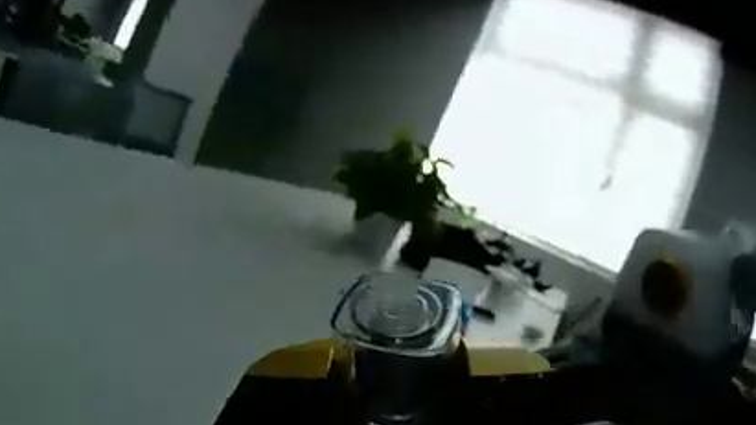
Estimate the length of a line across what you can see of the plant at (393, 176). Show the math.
True size ≈ 23.2 cm
Edges: (383, 149), (412, 223)
Size in the image = √((412 − 383)² + (223 − 149)²) = 79 px
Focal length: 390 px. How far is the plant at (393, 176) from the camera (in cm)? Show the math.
Depth = focal length × true size / size in the image = 390 × 23.2 / 79 = 114.5 cm
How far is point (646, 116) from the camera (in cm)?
211.0
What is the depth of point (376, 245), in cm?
112.6
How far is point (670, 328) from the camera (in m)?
0.128
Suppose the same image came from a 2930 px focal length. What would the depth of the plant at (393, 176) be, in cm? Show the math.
Depth = focal length × true size / size in the image = 2930 × 23.2 / 79 = 860.5 cm
